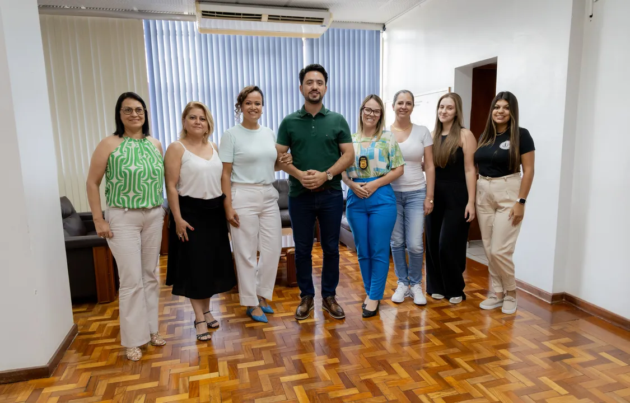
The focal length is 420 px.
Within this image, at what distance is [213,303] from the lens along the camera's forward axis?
138 inches

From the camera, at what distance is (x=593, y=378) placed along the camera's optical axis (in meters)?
2.30

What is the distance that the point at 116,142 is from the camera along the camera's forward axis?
7.91 feet

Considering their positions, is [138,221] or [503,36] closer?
[138,221]

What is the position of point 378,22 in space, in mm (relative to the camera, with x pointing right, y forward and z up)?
(919, 6055, 2585)

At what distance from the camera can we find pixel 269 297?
123 inches

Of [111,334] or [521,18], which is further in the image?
[521,18]

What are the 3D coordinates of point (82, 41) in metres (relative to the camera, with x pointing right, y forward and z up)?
(-2.89, 5.23, 1.99)

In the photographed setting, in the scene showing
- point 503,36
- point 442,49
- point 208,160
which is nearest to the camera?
point 208,160

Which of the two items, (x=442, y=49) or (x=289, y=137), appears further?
(x=442, y=49)

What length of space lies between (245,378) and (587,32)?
339cm

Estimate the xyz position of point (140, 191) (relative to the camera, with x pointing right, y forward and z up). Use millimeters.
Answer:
(-1007, 2424, 56)

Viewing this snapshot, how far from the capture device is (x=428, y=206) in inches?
127

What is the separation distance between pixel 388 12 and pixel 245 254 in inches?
165

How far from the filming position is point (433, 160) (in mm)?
3234

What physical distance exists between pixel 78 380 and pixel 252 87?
6.70 ft

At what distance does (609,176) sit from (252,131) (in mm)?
2548

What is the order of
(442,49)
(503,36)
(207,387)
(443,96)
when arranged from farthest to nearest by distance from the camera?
(442,49) → (503,36) → (443,96) → (207,387)

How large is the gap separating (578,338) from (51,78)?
6044 mm

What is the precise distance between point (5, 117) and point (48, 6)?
367cm

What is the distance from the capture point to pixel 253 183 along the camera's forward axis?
2.85 m

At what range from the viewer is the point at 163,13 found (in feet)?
17.6

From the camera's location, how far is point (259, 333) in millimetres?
2902
